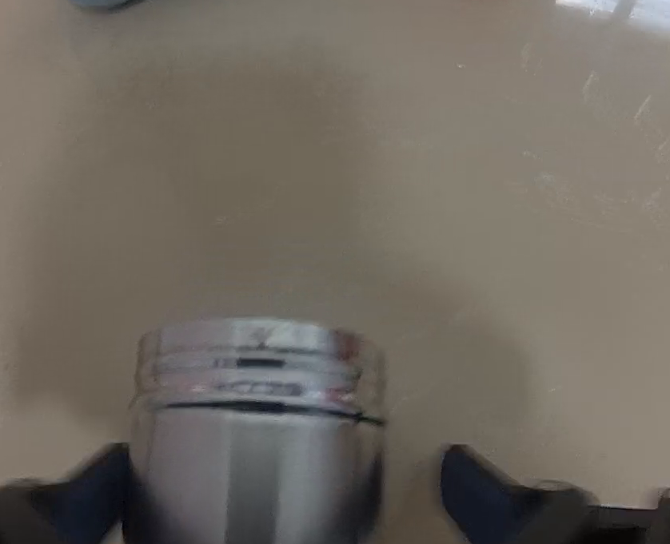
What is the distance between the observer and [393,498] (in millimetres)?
166

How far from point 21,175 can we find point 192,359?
144 mm

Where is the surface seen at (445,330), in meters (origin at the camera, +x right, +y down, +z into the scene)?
(0.035, 0.018, 0.186)

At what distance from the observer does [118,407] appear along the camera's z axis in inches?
6.77

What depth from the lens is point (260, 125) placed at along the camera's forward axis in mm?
213

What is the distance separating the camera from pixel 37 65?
0.224 m

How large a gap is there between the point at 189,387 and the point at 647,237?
0.588ft

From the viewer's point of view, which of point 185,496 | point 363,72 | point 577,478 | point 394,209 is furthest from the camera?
point 363,72

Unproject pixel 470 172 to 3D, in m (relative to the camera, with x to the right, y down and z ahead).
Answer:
(0.049, -0.036, 0.210)

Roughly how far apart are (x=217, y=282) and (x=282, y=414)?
0.093 meters

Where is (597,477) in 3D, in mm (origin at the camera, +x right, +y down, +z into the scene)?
(85, 64, 170)

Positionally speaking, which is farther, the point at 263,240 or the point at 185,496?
the point at 263,240

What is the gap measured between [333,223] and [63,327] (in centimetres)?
9.7

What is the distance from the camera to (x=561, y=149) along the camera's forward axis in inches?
8.52

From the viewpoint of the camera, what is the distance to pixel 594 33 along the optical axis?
0.804ft

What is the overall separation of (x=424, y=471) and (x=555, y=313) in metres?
0.069

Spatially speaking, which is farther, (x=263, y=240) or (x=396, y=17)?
(x=396, y=17)

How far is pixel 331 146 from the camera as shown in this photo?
0.692 feet

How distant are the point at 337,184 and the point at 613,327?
108mm

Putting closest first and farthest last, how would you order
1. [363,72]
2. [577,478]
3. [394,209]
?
1. [577,478]
2. [394,209]
3. [363,72]

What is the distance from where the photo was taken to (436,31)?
0.237 meters

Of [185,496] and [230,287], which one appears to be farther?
[230,287]

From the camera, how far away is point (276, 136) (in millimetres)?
212
